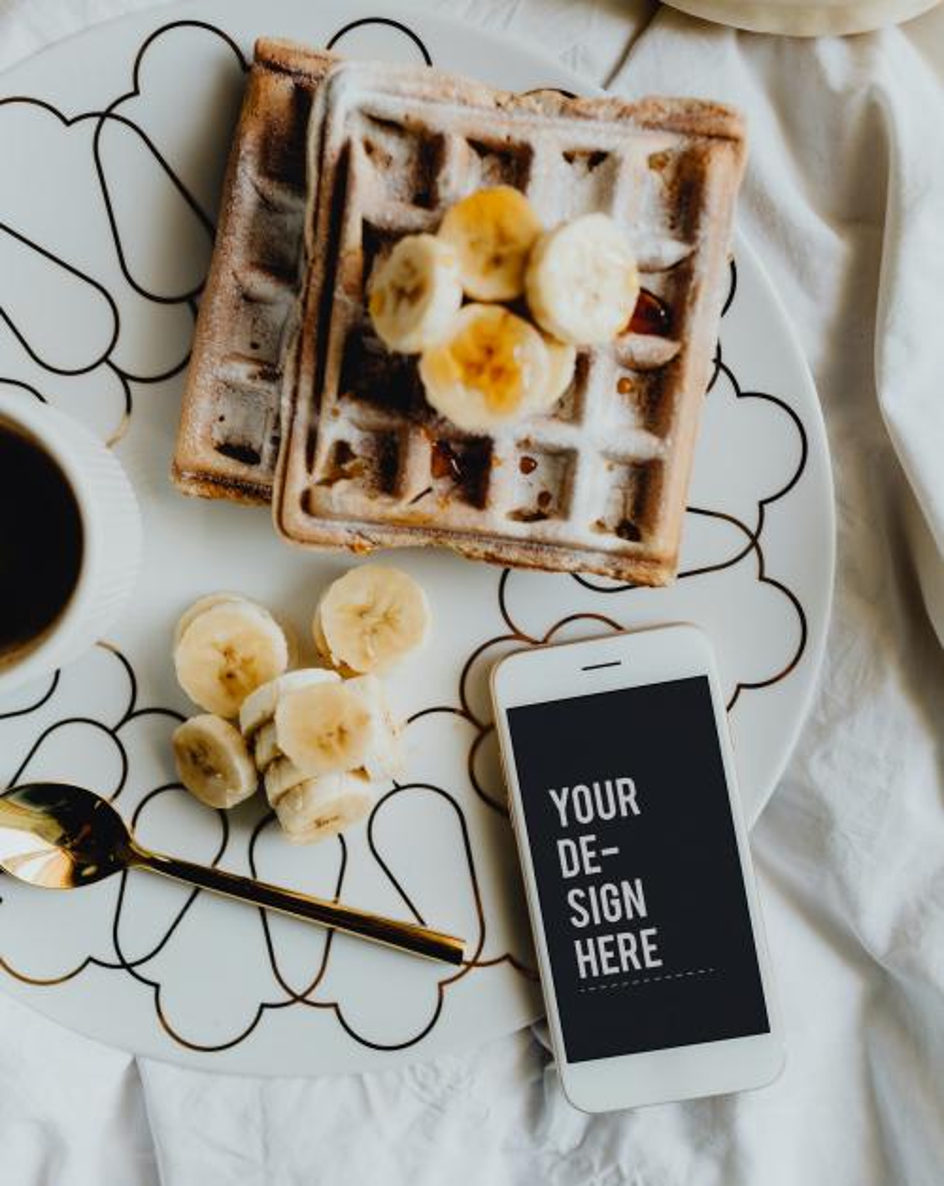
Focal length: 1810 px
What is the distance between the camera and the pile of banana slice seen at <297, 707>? 52.3 cm
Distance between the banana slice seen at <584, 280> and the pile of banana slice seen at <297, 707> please 14.8 cm
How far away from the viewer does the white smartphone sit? 54.9 cm
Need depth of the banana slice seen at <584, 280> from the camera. 47.4 cm
